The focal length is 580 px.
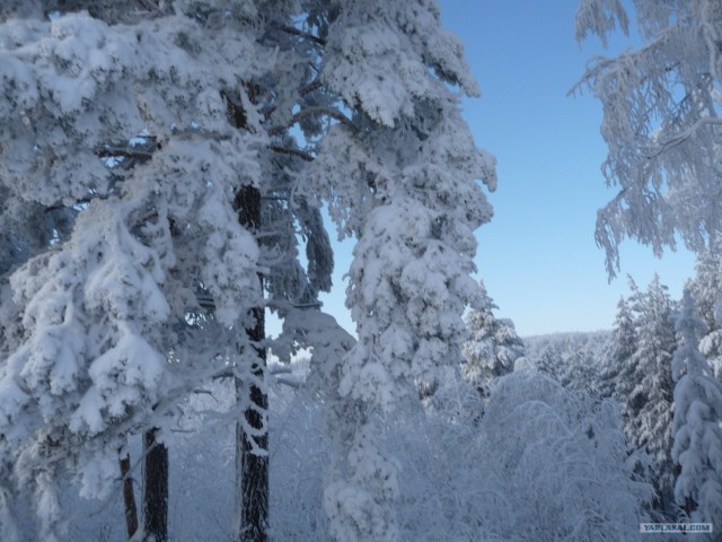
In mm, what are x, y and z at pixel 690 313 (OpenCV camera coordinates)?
(9507, 1219, 16734)

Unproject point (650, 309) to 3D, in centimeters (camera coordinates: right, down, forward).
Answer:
(1267, 170, 2544)

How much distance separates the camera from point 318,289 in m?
10.5

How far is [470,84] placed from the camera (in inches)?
297

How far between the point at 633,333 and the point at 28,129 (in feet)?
91.5

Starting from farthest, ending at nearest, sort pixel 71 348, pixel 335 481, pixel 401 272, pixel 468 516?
1. pixel 468 516
2. pixel 335 481
3. pixel 401 272
4. pixel 71 348

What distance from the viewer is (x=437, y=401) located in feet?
44.2

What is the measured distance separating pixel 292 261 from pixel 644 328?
20969 millimetres

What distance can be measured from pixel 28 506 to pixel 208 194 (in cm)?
358

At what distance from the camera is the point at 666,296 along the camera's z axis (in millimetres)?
26484

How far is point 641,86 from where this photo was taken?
30.1ft

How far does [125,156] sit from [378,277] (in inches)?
164

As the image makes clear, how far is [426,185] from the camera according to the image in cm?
673

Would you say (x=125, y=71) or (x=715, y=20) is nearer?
(x=125, y=71)

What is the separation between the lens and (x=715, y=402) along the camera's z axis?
16.2 meters

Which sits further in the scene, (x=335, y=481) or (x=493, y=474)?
(x=493, y=474)

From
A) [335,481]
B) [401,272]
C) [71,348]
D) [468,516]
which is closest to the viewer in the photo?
[71,348]

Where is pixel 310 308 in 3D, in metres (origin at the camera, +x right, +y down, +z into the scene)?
(-0.78, 0.59, 9.02)

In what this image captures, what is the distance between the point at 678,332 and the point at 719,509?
194 inches

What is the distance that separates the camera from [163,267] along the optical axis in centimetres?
585

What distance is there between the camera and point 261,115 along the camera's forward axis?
7.18 meters

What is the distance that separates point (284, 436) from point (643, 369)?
62.7ft
